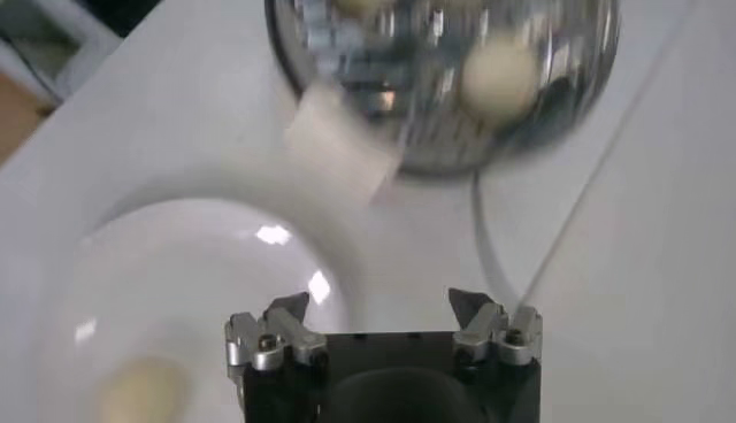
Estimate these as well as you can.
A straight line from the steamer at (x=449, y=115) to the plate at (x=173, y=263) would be 33 cm long.
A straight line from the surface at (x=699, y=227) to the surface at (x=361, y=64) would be 69 cm long.
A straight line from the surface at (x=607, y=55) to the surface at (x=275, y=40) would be 28 cm long.
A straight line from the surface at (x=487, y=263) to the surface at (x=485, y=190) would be 10 cm long.
